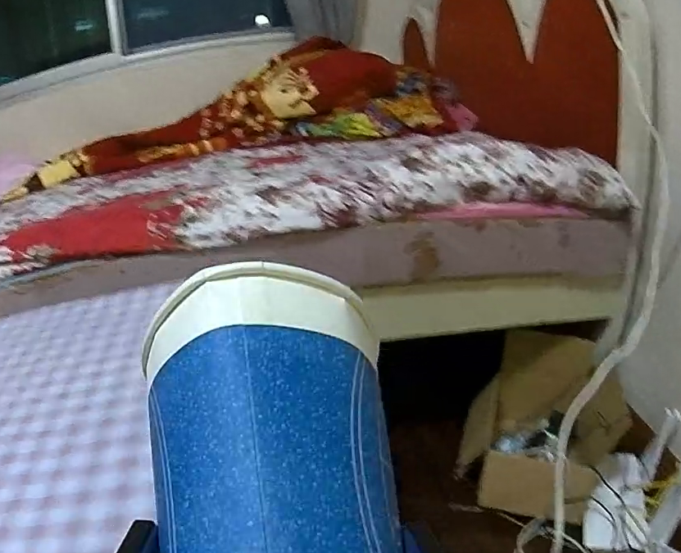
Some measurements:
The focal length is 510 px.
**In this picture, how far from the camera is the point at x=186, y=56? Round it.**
roughly 1.93 m

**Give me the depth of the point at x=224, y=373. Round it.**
roughly 0.10 m

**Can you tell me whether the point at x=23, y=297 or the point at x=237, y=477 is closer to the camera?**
the point at x=237, y=477

